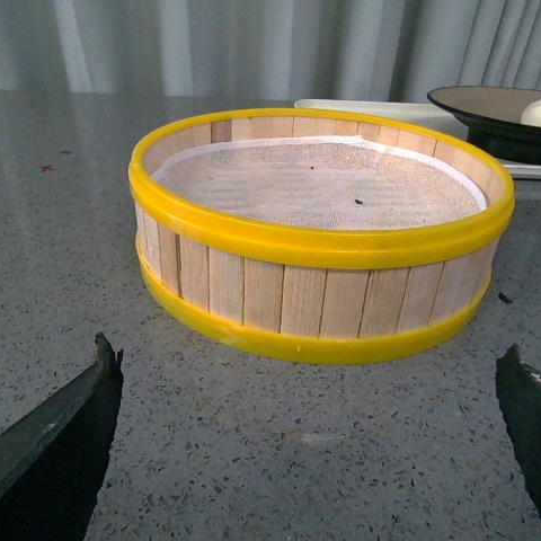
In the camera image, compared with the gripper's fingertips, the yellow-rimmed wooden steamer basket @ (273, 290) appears higher.
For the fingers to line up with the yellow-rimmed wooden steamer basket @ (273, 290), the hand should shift 0.005 m left.
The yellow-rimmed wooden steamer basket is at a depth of 0.192 m.
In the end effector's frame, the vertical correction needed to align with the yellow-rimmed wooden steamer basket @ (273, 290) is 0.032 m down.
